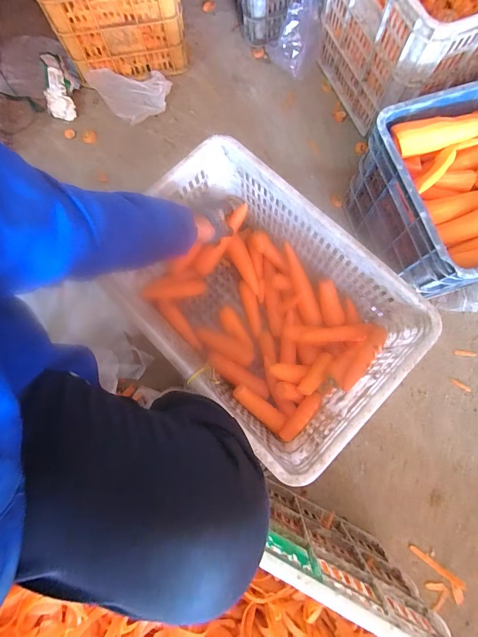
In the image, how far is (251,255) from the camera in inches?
28.87

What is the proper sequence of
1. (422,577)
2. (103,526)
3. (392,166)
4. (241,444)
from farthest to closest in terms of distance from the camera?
1. (422,577)
2. (392,166)
3. (241,444)
4. (103,526)

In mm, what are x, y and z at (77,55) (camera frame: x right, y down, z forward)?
(-446, -737, 814)

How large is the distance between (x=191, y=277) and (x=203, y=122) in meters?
0.50

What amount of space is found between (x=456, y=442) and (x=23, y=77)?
1.57m

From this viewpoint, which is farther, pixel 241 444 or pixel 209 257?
pixel 209 257

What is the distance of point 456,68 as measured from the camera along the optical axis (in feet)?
2.09

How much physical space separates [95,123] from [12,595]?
41.39 inches

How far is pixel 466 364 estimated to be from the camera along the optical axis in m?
0.75

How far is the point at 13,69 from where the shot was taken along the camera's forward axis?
35.46 inches

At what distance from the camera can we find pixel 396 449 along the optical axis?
2.369 feet

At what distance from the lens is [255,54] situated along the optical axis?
91.7cm

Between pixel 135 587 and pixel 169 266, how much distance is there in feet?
1.90

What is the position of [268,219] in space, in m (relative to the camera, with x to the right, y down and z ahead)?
(0.068, -0.227, 0.671)

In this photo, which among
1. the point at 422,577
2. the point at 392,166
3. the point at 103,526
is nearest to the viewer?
the point at 103,526

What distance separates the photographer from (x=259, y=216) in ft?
2.25

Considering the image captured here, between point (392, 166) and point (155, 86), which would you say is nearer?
point (392, 166)

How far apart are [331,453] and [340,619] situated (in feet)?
0.97

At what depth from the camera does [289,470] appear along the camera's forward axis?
1.495 ft

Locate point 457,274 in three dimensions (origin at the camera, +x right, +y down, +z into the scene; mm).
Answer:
(373, -78, 505)

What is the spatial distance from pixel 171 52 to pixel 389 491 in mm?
1295

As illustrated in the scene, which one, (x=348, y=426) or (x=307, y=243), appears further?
(x=307, y=243)

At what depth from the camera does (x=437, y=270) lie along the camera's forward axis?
544mm
